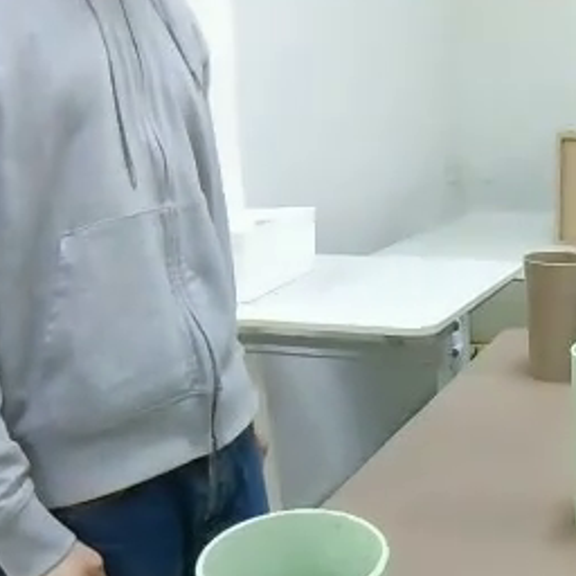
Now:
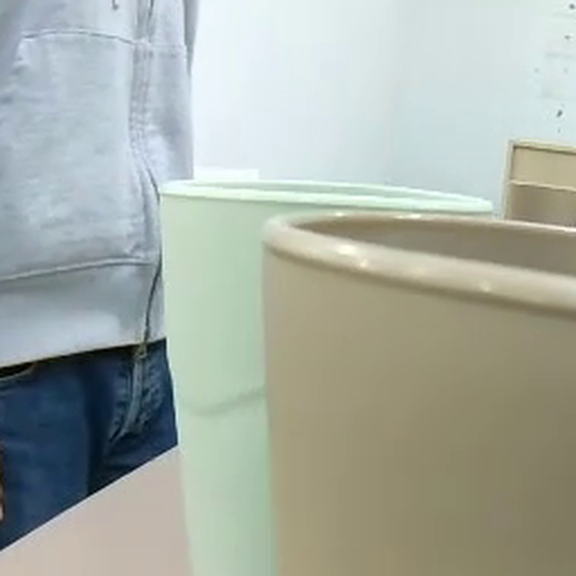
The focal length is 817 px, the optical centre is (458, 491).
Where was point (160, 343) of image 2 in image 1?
[227, 446]
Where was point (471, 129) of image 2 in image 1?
[526, 105]
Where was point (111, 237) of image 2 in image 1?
[171, 381]
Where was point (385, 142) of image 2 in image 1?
[443, 128]
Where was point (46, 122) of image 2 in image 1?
[97, 304]
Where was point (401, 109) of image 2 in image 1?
[456, 92]
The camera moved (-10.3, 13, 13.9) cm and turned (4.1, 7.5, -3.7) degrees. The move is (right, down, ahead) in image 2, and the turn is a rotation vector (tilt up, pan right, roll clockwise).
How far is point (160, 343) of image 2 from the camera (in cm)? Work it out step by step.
Same point in image 1: (227, 446)
Lens distortion: too large to triangulate
Depth by eye ≈ 73.4 cm
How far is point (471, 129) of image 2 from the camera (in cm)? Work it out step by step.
Same point in image 1: (526, 105)
Lens distortion: too large to triangulate
Depth by eye ≈ 343.2 cm
